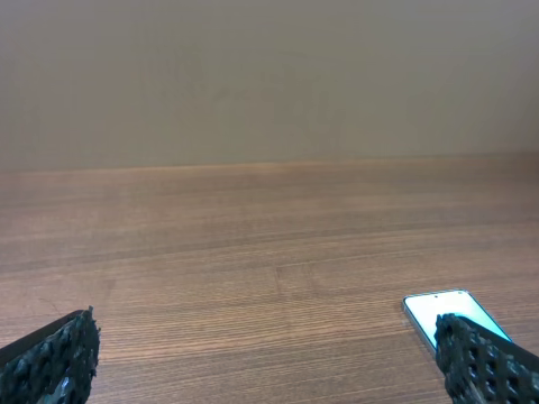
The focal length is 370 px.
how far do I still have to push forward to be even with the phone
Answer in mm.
Around 195 mm forward.

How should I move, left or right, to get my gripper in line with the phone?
Right!

